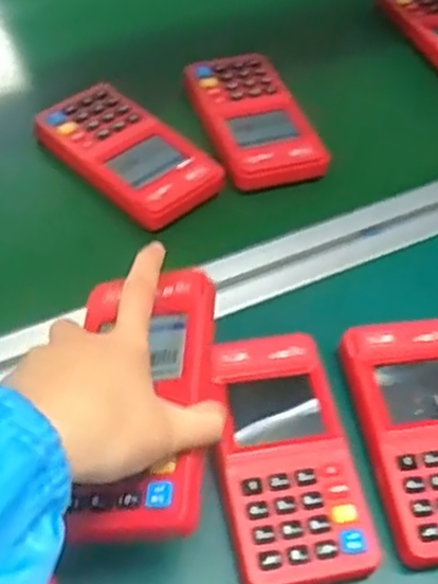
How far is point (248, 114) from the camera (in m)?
0.58
